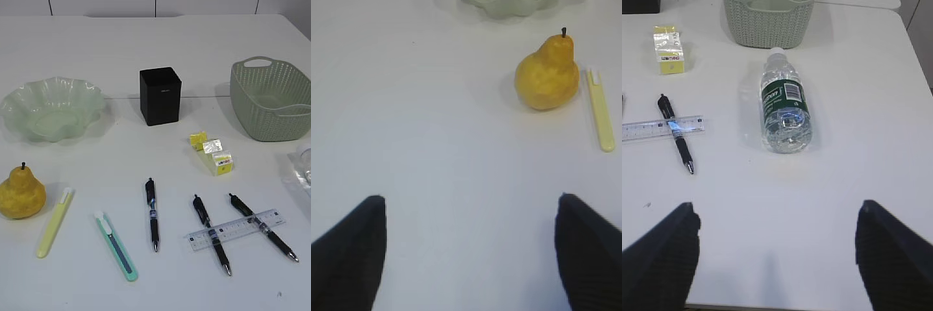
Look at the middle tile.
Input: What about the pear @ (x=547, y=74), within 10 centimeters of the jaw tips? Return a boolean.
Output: False
